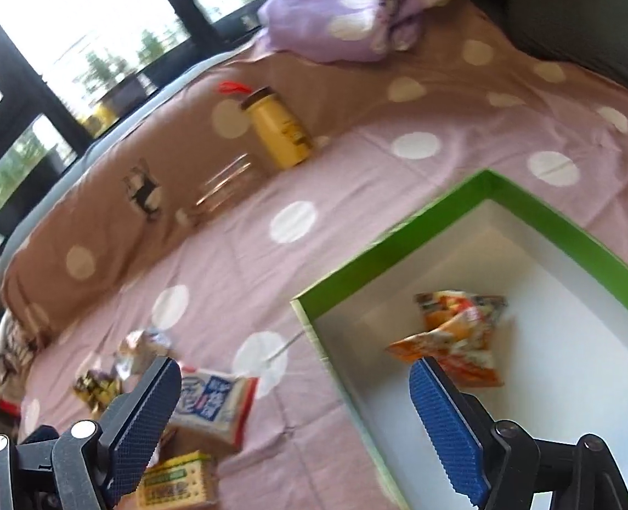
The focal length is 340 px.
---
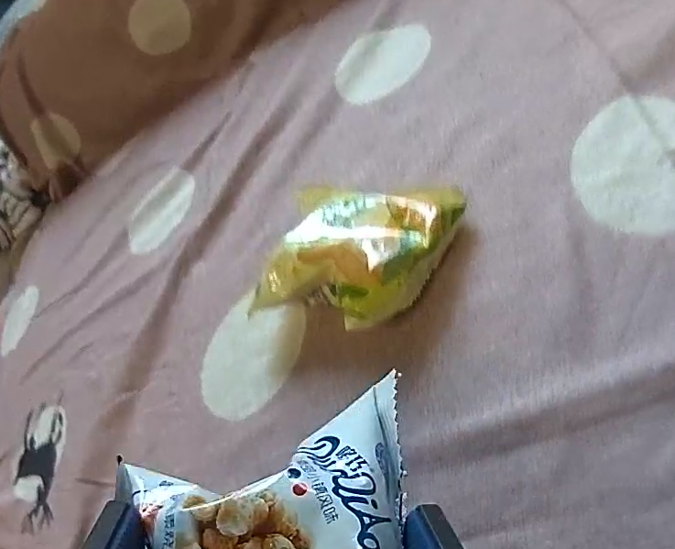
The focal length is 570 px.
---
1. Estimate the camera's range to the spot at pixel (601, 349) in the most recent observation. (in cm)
17.5 centimeters
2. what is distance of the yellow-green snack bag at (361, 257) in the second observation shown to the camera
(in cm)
21.8 centimeters
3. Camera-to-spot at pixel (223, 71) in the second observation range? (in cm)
50.6 centimeters
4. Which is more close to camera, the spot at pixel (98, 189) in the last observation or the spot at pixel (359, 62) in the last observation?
The spot at pixel (359, 62) in the last observation
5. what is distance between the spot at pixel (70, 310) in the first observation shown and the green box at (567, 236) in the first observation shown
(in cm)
80.9 centimeters
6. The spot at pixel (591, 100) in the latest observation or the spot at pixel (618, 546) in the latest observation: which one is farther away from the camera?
The spot at pixel (591, 100) in the latest observation
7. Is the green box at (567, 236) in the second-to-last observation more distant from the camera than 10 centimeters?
Yes
